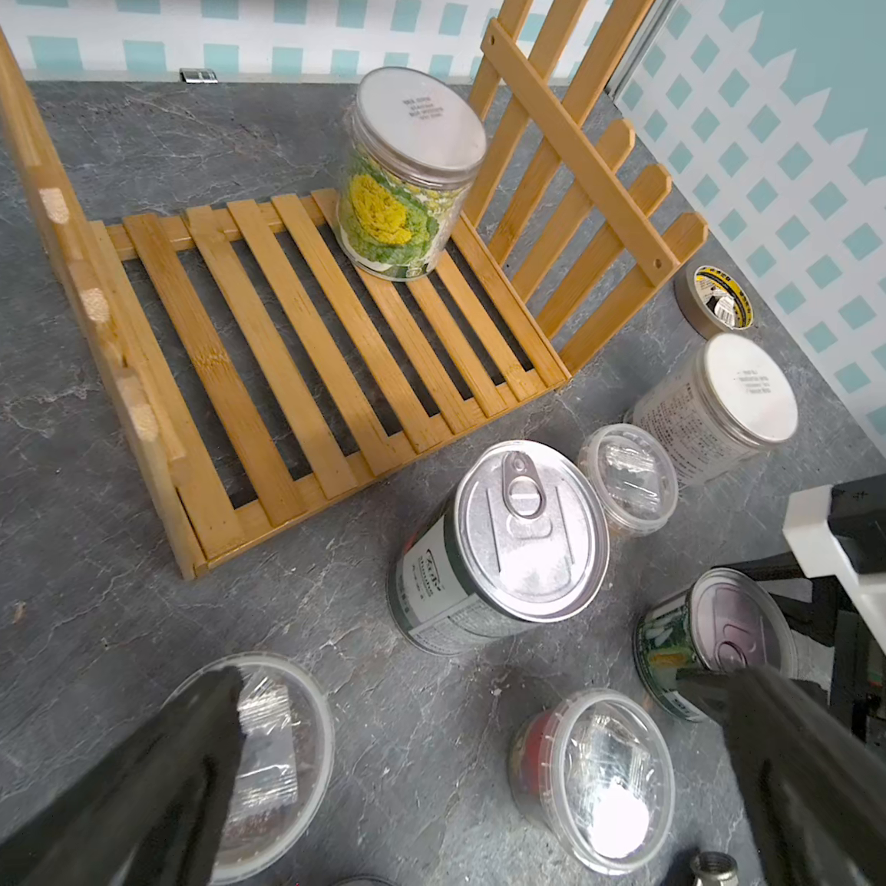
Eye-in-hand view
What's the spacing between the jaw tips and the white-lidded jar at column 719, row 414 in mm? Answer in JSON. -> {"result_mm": 306}
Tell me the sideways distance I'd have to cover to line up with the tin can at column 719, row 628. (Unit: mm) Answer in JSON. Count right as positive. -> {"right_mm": 144}
